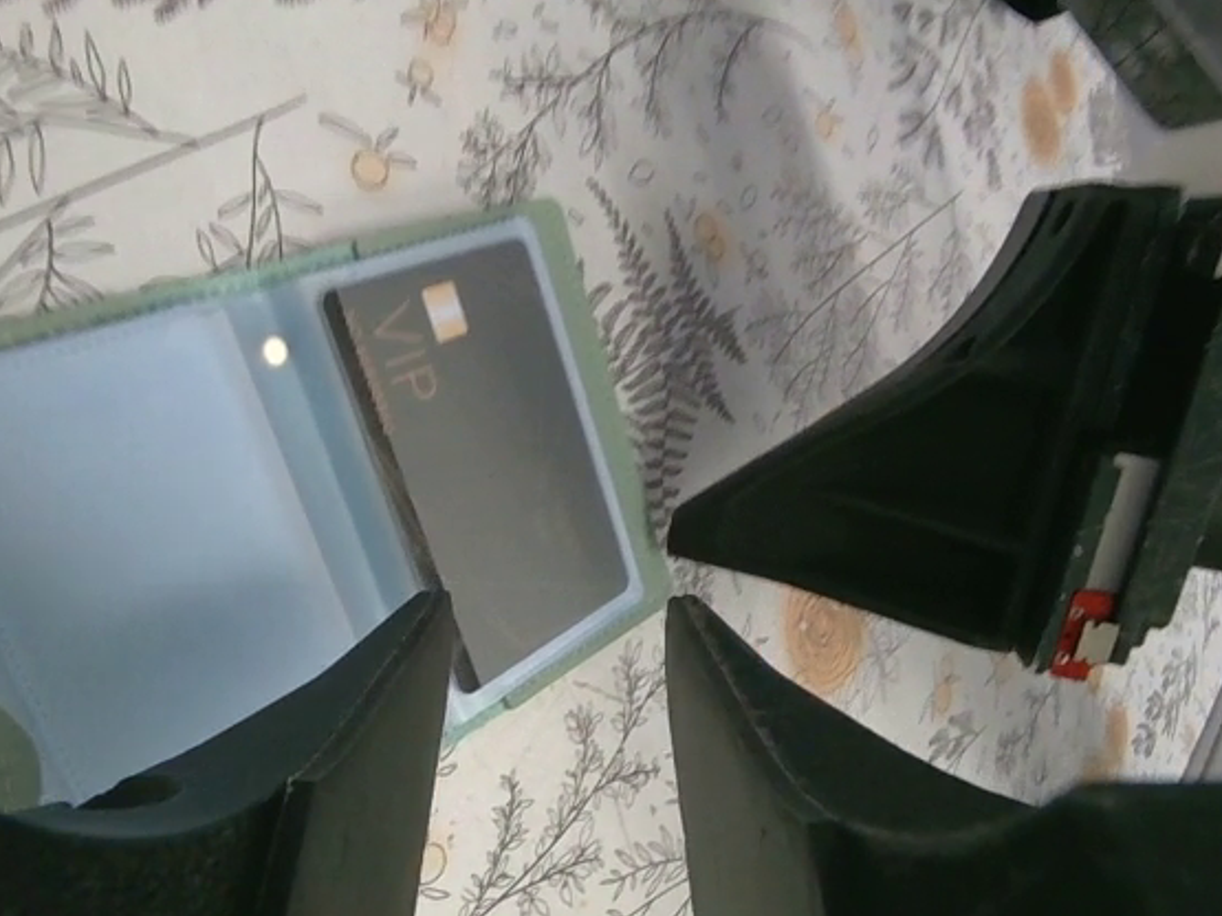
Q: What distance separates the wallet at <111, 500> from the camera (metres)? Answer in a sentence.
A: The z-distance from the camera to the wallet at <111, 500> is 0.155 m.
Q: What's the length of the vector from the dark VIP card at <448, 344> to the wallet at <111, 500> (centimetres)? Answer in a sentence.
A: A string stretched from the dark VIP card at <448, 344> to the wallet at <111, 500> would measure 7.1 cm.
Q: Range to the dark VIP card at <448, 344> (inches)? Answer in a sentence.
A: The dark VIP card at <448, 344> has a depth from the camera of 7.7 in.
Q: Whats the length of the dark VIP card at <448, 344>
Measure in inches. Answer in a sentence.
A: Tip to tip, the dark VIP card at <448, 344> measures about 3.4 in.
